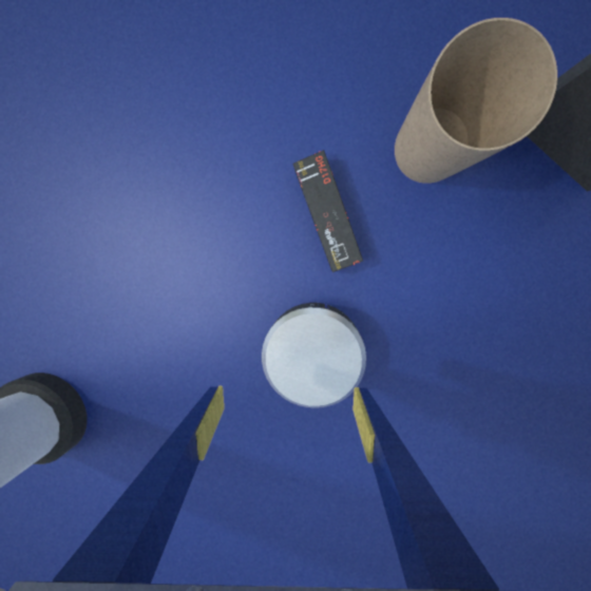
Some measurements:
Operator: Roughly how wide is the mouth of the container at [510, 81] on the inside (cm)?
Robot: 6
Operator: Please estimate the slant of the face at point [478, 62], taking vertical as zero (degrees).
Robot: 2
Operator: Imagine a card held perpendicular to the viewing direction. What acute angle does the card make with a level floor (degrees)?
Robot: 9
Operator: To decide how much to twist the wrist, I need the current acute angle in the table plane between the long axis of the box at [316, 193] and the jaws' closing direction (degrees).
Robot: 69
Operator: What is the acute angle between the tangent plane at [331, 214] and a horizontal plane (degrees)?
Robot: 0
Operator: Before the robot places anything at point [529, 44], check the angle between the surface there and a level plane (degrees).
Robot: 89
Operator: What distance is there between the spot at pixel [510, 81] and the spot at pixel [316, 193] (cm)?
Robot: 13
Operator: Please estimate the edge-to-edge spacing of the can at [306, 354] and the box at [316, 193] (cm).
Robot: 3
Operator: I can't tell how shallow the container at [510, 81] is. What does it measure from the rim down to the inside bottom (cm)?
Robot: 8
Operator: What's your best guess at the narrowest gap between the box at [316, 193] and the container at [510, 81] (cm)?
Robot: 5
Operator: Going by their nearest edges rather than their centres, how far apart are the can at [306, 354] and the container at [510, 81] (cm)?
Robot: 12
